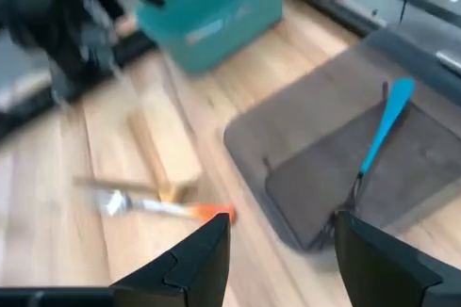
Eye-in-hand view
Input: how much do we shift the wrist sideways to center the fingers on the teal bin at [195, 39]
Output: left: 0.09 m
Input: Give the fingertip-relative position of the blue handle at [403, 88], gripper frame.
Output: right: 0.13 m, up: 0.03 m and forward: 0.21 m
